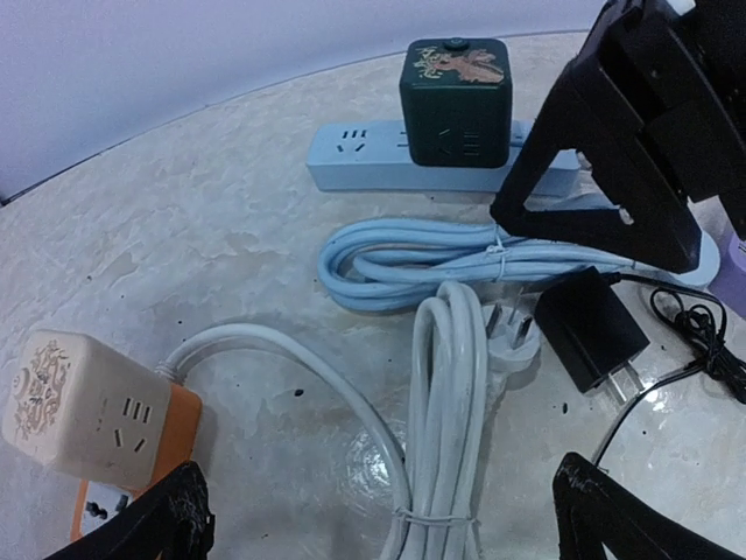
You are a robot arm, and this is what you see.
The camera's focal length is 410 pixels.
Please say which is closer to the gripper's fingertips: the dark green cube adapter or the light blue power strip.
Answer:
The dark green cube adapter.
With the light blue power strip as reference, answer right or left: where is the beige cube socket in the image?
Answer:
Left.
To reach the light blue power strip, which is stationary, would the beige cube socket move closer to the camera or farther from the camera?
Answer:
Farther.
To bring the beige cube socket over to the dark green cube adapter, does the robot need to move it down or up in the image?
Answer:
Up.
